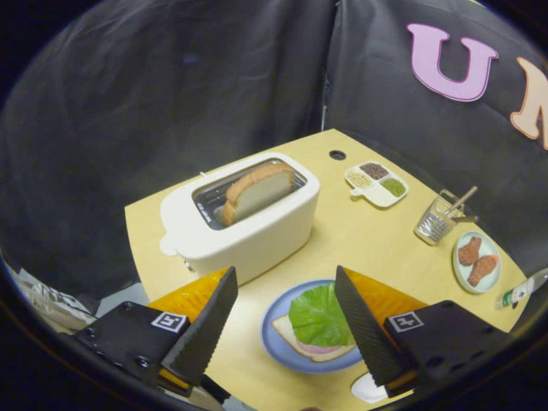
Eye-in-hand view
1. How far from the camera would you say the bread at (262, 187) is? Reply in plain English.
Looks like 8.6 in.
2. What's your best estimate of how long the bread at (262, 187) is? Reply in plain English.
Probably 3.7 in.
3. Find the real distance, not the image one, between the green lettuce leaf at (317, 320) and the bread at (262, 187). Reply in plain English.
~9.6 in
